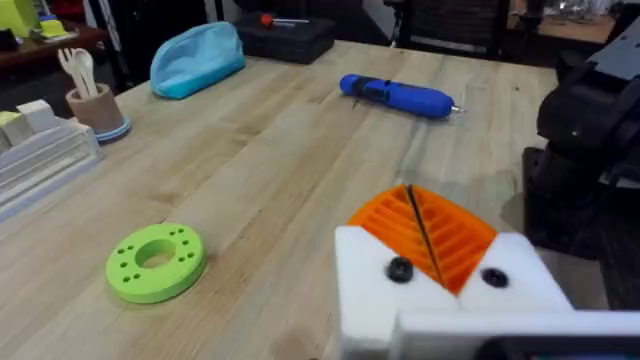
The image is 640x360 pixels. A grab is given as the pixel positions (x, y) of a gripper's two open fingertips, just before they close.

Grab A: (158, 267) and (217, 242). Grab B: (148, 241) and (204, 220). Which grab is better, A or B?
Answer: A

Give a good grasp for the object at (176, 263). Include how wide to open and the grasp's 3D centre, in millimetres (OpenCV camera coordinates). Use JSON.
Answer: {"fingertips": [[161, 264], [212, 243]], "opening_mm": 52, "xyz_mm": [-132, 71, 371]}

